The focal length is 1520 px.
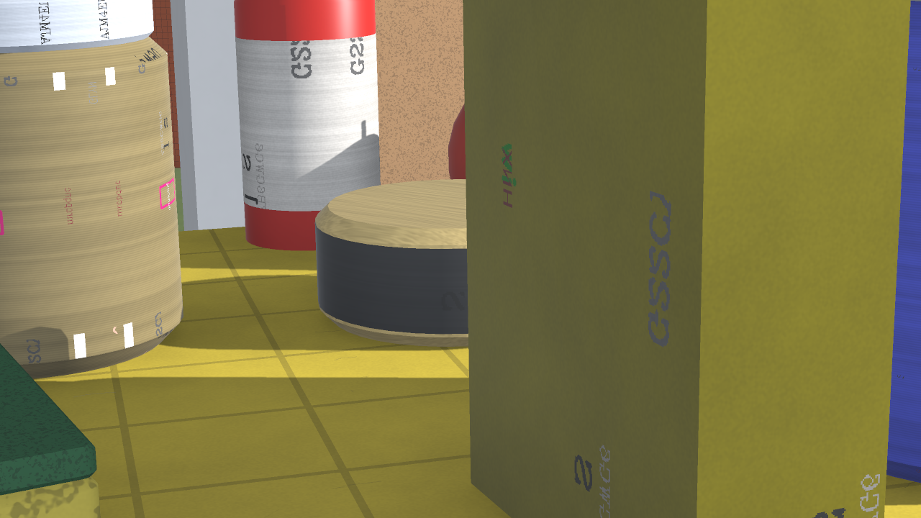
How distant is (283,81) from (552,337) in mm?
283

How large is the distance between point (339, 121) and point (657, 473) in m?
0.320

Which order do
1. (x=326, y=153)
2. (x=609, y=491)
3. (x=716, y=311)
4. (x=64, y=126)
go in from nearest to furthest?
(x=716, y=311)
(x=609, y=491)
(x=64, y=126)
(x=326, y=153)

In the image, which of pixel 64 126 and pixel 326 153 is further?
pixel 326 153

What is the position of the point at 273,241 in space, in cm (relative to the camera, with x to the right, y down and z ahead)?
(-6.9, -0.7, 56.4)

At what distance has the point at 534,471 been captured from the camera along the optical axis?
30.2 cm

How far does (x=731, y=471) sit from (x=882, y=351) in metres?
0.033

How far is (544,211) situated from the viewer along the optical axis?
0.285 meters

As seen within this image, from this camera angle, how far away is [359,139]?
0.561 meters

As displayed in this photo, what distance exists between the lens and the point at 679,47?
234 mm

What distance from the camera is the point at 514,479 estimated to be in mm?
312

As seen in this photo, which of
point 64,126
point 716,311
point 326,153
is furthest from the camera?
point 326,153

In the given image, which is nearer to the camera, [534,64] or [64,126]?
[534,64]

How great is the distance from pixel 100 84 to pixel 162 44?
4037 mm

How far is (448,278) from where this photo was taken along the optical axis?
0.430m

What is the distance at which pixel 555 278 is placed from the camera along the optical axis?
0.284m

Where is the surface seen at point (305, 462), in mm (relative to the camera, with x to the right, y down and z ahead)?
(-36, 47, 351)

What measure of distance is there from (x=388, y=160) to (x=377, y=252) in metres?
1.389

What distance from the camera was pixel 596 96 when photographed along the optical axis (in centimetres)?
26.1

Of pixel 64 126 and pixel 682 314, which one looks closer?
pixel 682 314

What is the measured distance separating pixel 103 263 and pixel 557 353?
172mm

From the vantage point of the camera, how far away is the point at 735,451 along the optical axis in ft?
0.804

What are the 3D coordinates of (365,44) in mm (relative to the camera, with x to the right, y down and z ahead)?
(-35, -79, 557)
